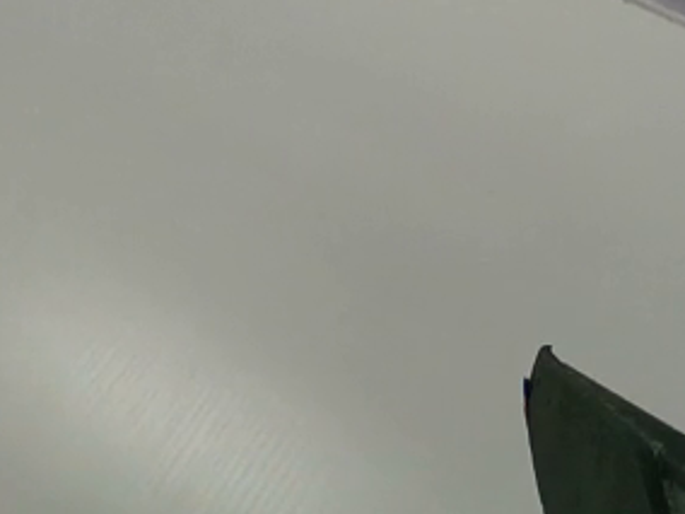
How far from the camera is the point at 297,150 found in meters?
0.538

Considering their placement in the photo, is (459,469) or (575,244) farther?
(575,244)

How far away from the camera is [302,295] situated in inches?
19.77

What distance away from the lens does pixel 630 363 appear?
473 mm

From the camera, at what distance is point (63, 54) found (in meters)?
0.581

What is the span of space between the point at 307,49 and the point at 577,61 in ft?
0.512

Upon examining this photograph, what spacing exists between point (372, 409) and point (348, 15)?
242mm

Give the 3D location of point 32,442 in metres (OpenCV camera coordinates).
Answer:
(-0.161, 0.096, 0.483)

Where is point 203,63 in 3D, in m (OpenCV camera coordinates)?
(-0.084, -0.116, 0.568)

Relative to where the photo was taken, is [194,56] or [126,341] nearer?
[126,341]

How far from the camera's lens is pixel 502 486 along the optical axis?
45.4 cm

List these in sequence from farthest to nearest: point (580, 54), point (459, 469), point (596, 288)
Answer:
point (580, 54), point (596, 288), point (459, 469)

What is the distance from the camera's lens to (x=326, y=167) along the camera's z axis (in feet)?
1.744

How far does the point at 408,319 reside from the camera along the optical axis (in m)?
0.492

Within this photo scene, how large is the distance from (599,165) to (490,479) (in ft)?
0.591

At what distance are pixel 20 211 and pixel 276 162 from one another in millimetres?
151

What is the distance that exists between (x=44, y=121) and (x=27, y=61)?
4.8 centimetres

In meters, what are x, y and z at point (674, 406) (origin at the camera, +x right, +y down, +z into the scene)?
(0.159, 0.072, 0.462)

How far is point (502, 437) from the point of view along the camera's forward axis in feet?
1.518

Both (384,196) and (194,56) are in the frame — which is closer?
(384,196)

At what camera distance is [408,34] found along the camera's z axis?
56.3 cm

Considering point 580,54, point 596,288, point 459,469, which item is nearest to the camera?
point 459,469

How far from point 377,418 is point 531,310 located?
0.097 metres
